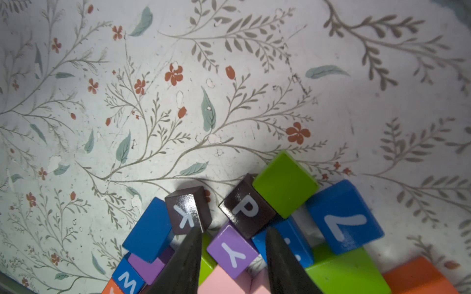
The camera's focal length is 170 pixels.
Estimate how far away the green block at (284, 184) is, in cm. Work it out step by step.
Actual size ≈ 3.1 cm
Edge pixels: (267, 202), (302, 167)
Size in the image = sqrt((302 - 267)^2 + (202 - 167)^2) = 49 px
Depth = focal length * actual size / size in the image = 170 * 3.1 / 49 = 10.8 cm
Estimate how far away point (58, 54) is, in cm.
17.1
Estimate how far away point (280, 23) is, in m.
0.108
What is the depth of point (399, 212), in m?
0.100
